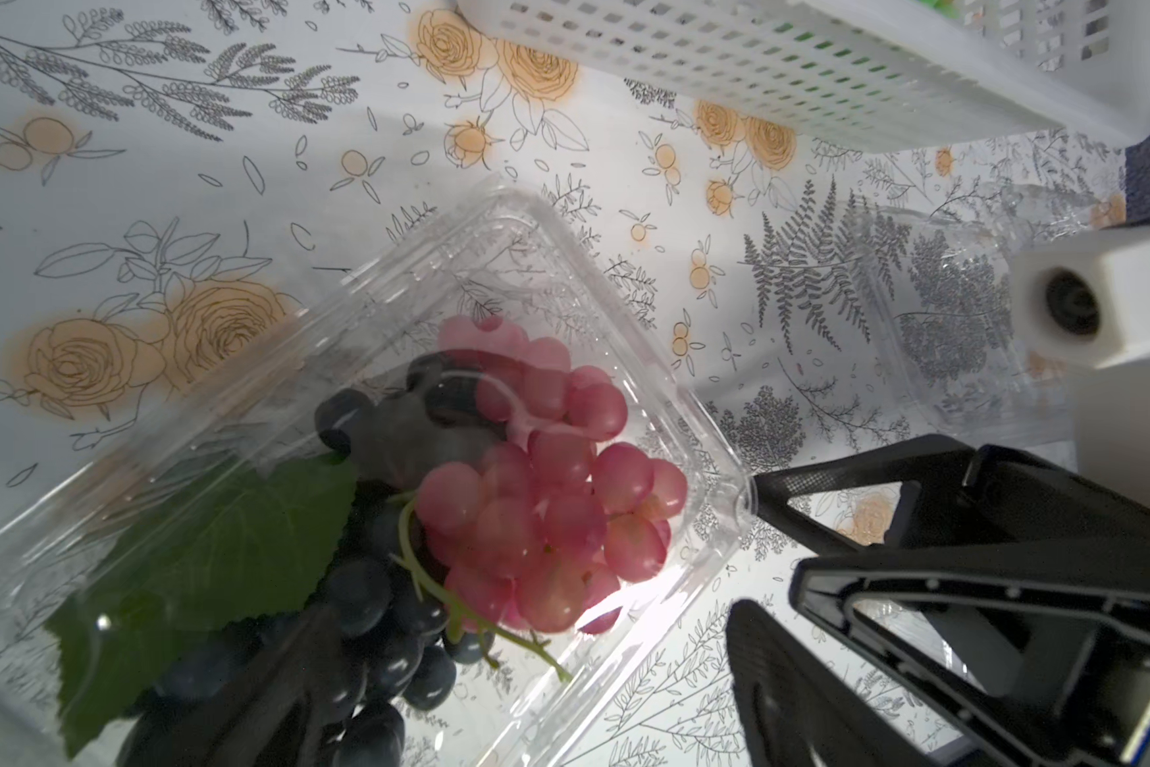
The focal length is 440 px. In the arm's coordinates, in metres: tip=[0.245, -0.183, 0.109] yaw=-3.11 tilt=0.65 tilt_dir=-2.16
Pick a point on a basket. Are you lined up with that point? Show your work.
Basket: at (829, 54)
Where the gripper would land, going straight down: (432, 510)
Error right in the picture: about 0.132 m
Error up in the picture: about 0.164 m
Picture right, in the arm's axes = (cos(yaw), sin(yaw)) = (cos(-3.11), sin(-3.11)) = (-1.000, -0.032)
Picture up, in the arm's axes = (-sin(yaw), cos(yaw)) = (0.032, -1.000)
Move = error right * picture right + error up * picture up = 0.132 * (-1.000, -0.032) + 0.164 * (0.032, -1.000) = (-0.127, -0.168) m
Target = tip + move = (0.245, -0.183) + (-0.127, -0.168) = (0.118, -0.351) m
Distance to move = sqrt((-0.127)^2 + (-0.168)^2) = 0.211 m
Lined up (within 0.02 m)? 0.211 >= 0.02, so no
